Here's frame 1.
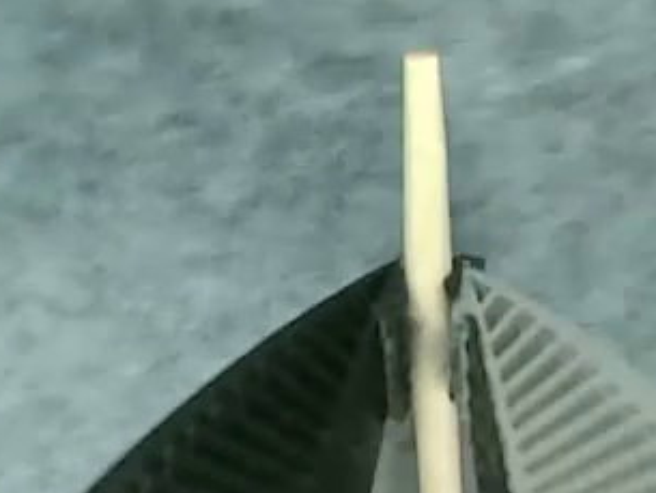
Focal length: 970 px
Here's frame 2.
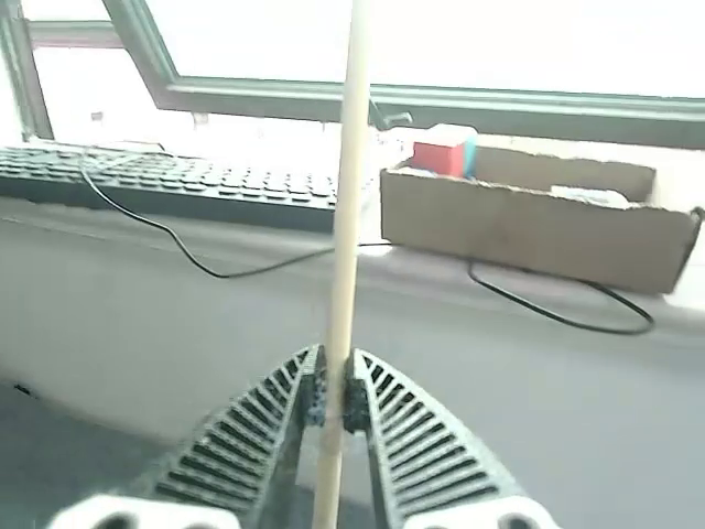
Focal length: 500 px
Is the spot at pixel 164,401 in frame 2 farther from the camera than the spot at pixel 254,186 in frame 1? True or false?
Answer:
True.
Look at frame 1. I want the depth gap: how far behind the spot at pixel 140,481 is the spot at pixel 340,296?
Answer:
Roughly 1.1 inches.
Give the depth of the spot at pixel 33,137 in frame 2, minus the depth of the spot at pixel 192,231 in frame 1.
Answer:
20.0 inches.
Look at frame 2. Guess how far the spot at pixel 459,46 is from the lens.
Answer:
Roughly 26.4 inches.
